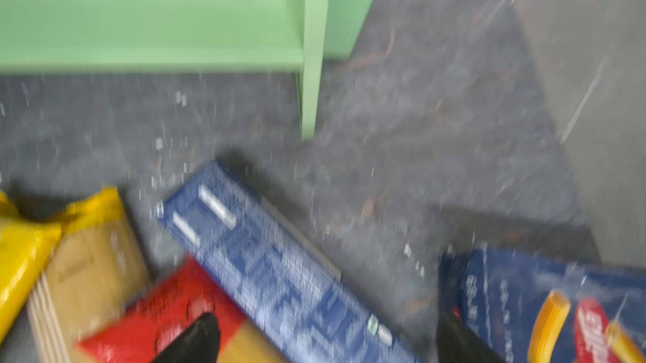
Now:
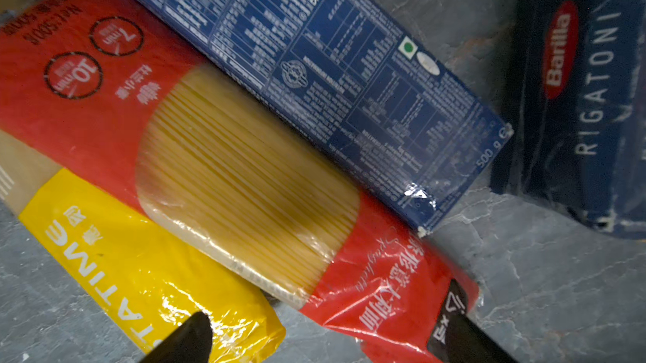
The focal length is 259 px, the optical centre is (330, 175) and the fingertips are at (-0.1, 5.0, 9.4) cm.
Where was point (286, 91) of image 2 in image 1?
[298, 352]
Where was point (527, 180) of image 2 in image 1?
out of view
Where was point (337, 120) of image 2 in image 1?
out of view
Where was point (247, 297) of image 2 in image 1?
out of view
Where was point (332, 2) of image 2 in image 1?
[329, 297]
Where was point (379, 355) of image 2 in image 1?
out of view
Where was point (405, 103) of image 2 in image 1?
out of view
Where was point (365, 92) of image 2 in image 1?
[346, 356]
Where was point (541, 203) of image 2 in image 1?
out of view
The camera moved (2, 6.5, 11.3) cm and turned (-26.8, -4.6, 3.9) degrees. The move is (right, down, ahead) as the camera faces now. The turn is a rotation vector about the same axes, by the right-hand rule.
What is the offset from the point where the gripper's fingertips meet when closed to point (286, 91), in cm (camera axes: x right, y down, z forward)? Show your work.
Match in image 1: (298, 352)
Lens distortion: small, but non-square pixels can throw off triangulation
Depth by eye: about 13.0 cm
Right of the camera: about -2.2 cm
Down from the camera: about -4.0 cm
Offset = (right, down, depth) - fingertips = (-2.2, -4.0, 13.0) - (-0.1, 5.0, 9.4) = (-2.1, -9.0, 3.6) cm
Between the fingers? no
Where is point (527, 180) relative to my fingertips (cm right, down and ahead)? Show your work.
Match in image 1: out of view, so can't triangulate
Depth by eye: about 14.4 cm
Right of the camera = (x - centre x) * depth / focal length = (527 - 330) * 14.4 / 259 = 11.0 cm
Down from the camera = (y - centre y) * depth / focal length = (180 - 175) * 14.4 / 259 = 0.3 cm
Offset = (right, down, depth) - fingertips = (11.0, 0.3, 14.4) - (-0.1, 5.0, 9.4) = (11.1, -4.7, 5.0) cm
Between the fingers? no
